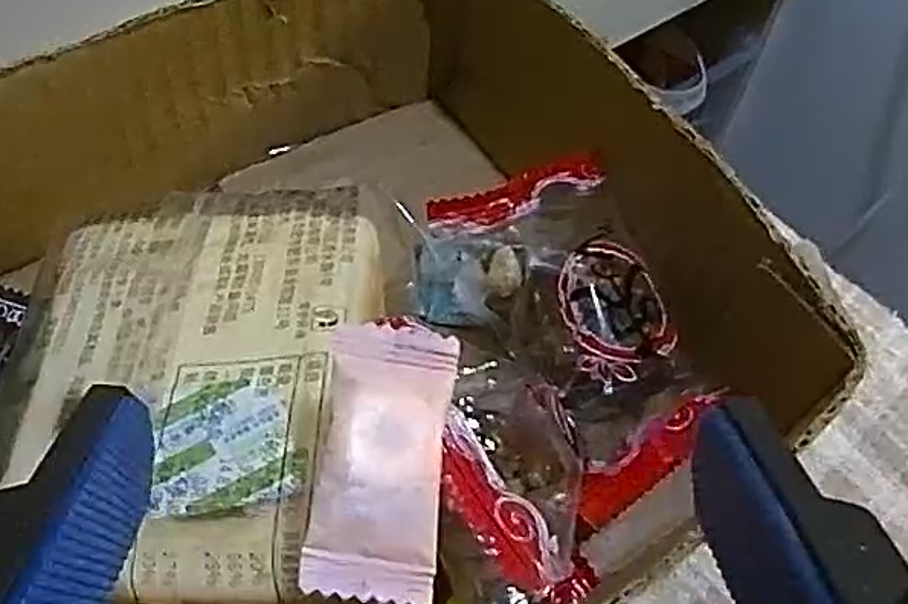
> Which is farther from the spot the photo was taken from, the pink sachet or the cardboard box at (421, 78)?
The farther one is the cardboard box.
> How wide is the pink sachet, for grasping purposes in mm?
Around 20 millimetres across.
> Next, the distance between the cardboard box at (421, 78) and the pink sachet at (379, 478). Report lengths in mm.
approx 165 millimetres
